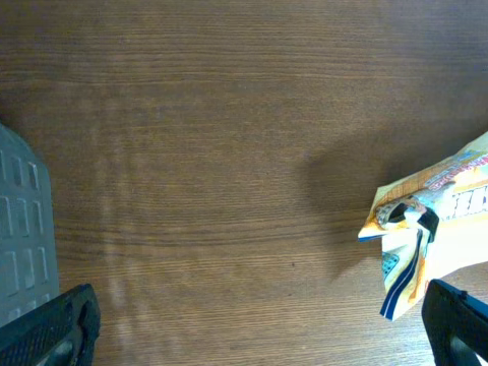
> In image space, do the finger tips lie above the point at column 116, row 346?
yes
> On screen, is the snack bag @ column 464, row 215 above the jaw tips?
yes
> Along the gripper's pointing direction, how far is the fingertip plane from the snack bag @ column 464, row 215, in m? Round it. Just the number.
0.18
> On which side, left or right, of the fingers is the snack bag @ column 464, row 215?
right
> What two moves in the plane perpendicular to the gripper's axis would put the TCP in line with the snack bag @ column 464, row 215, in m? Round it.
0.18 to the right and 0.08 down
